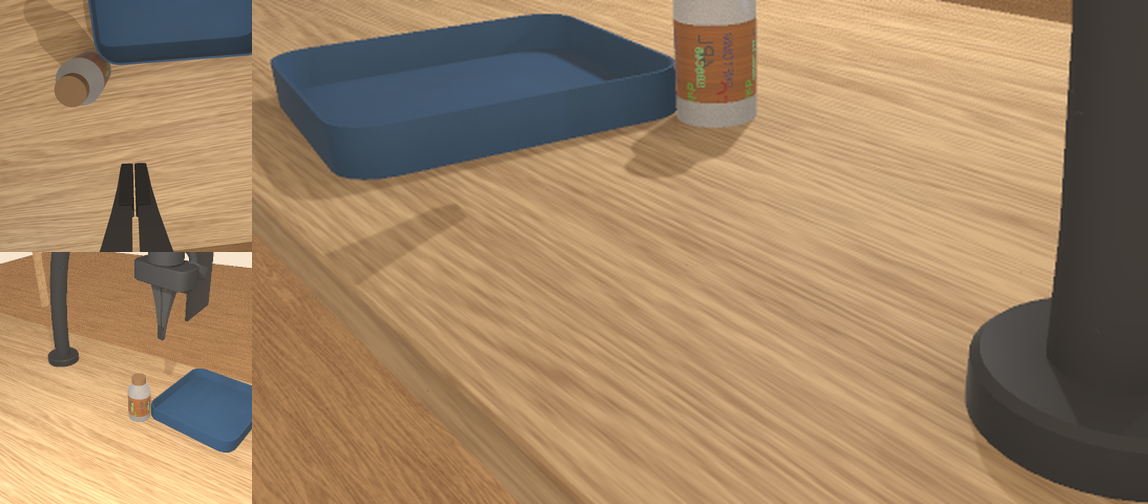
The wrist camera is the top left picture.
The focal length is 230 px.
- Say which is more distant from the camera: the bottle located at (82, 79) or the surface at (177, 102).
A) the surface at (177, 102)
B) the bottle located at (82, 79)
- A
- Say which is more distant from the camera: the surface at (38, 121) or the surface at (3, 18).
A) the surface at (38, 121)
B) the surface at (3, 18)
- A
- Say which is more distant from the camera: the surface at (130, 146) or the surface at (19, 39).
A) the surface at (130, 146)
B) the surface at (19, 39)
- A
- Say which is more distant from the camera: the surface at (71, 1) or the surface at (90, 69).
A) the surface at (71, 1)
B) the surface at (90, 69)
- A
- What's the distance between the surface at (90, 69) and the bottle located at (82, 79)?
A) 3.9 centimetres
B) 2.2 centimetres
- B
